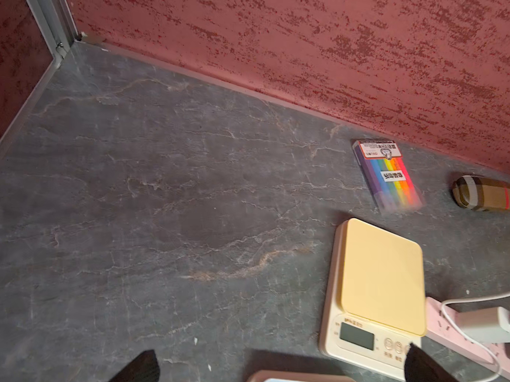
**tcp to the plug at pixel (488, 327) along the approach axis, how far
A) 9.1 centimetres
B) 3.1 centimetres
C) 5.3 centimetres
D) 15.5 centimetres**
D)

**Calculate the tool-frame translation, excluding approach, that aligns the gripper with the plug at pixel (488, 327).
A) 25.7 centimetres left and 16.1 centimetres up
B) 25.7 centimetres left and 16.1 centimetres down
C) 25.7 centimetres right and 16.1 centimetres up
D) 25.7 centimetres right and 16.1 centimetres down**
D)

